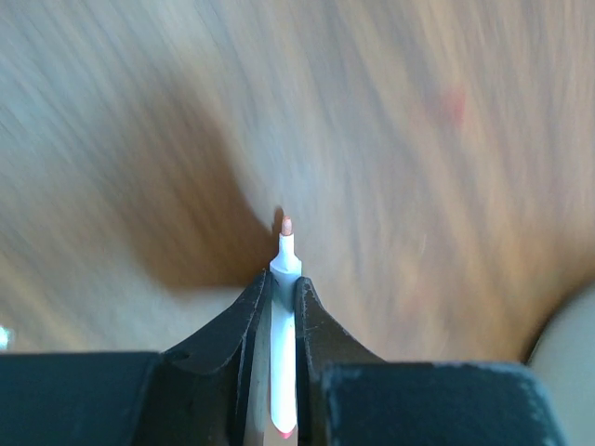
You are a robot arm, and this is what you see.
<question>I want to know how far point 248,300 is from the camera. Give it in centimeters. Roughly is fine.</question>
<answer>Around 11 cm.</answer>
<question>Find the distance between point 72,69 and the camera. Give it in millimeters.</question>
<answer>Around 106 mm.</answer>
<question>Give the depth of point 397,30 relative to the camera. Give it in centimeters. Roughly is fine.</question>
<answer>Around 13 cm.</answer>
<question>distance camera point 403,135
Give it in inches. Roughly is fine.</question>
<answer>Around 6 in.</answer>
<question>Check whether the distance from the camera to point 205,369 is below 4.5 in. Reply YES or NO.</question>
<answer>YES.</answer>
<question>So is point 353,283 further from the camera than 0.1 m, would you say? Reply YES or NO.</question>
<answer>YES.</answer>
